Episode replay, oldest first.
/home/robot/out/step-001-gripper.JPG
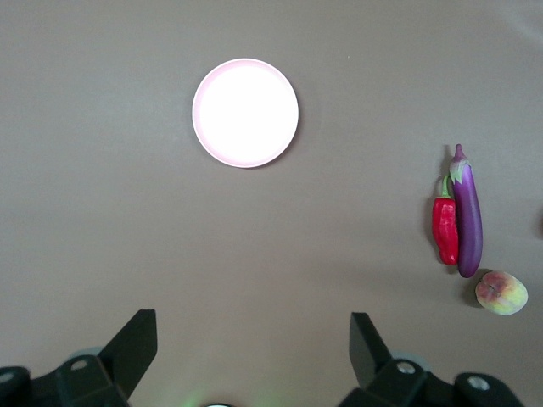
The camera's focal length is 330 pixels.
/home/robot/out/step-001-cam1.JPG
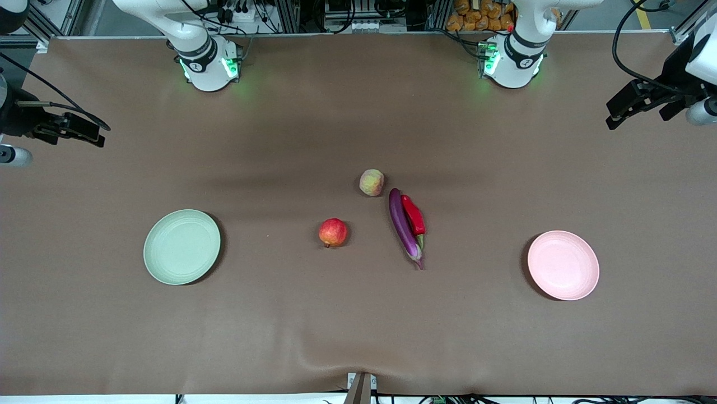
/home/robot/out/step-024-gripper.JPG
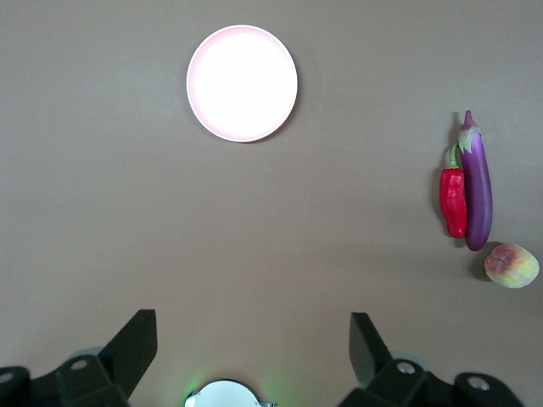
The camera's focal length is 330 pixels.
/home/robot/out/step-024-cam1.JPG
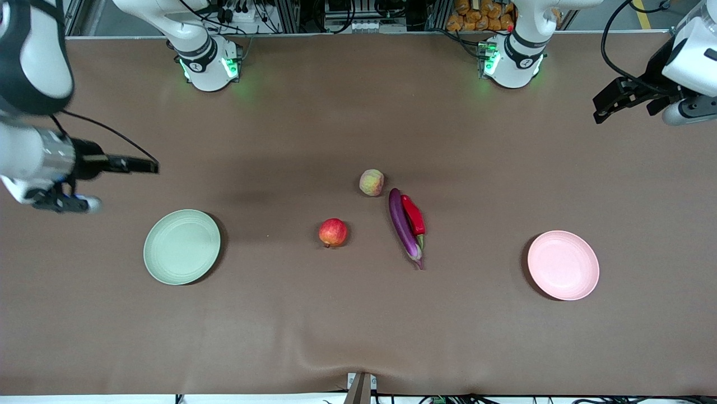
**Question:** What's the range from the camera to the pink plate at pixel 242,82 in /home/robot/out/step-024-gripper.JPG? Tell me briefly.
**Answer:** 60 cm or so.

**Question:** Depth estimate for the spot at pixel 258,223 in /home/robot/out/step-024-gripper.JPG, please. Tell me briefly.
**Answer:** Somewhere near 65 cm.

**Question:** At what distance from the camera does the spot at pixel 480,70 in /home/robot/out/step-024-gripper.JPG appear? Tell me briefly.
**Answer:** Close to 57 cm.

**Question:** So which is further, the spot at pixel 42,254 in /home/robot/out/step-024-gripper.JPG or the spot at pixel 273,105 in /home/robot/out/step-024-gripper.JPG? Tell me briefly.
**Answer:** Farther: the spot at pixel 42,254 in /home/robot/out/step-024-gripper.JPG

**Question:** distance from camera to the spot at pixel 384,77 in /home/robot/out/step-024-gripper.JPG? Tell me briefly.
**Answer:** Depth: 58 cm.

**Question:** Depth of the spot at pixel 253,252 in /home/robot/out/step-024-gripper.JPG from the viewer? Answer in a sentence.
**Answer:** It's about 66 cm away.

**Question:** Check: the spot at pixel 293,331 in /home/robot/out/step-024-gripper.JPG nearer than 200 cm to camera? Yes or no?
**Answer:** Yes.

